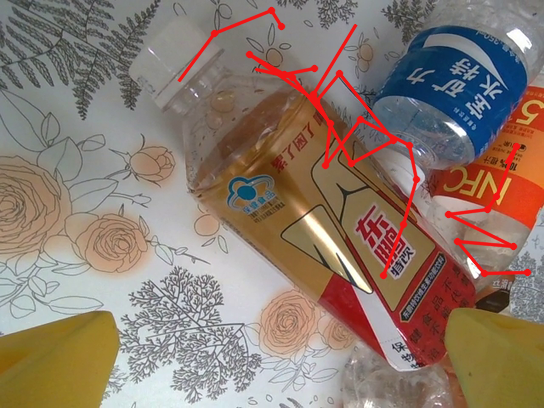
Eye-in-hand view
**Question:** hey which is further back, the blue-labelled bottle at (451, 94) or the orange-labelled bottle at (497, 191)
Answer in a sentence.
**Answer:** That's the orange-labelled bottle.

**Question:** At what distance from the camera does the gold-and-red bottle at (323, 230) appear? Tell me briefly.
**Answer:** Roughly 0.118 m.

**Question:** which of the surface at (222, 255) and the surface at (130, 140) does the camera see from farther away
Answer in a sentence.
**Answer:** My answer is the surface at (222, 255).

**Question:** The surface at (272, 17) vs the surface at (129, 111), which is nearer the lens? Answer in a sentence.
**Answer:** The surface at (129, 111) is nearer the lens.

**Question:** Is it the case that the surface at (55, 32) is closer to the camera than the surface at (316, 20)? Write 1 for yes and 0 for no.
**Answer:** 1

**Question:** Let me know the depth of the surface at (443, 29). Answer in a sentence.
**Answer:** I'd say 0.166 m.

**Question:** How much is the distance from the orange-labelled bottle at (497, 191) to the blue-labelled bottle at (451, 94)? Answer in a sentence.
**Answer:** I get 0.071 m.

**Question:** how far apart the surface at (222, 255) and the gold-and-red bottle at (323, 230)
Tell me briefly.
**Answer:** Estimated: 0.071 m.

